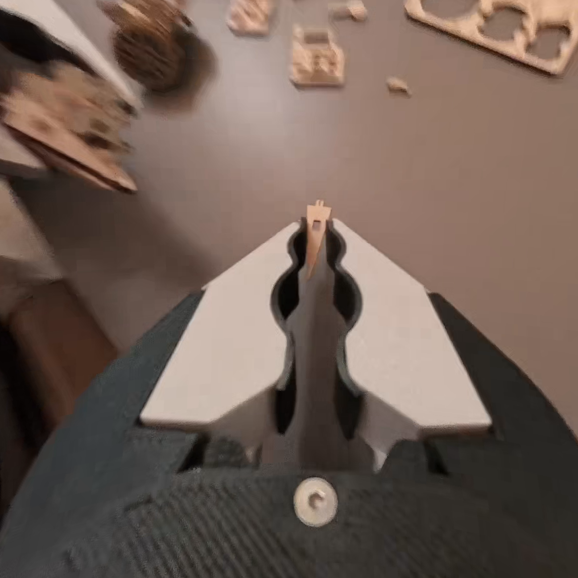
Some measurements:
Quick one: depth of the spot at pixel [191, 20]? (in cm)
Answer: 20.9 centimeters
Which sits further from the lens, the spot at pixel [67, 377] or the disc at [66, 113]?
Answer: the spot at pixel [67, 377]
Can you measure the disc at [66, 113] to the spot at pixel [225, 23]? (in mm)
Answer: 152 millimeters
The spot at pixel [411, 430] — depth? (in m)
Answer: 0.065 meters
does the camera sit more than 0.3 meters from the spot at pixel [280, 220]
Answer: no
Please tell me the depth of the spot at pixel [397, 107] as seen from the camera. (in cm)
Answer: 17.9 centimeters
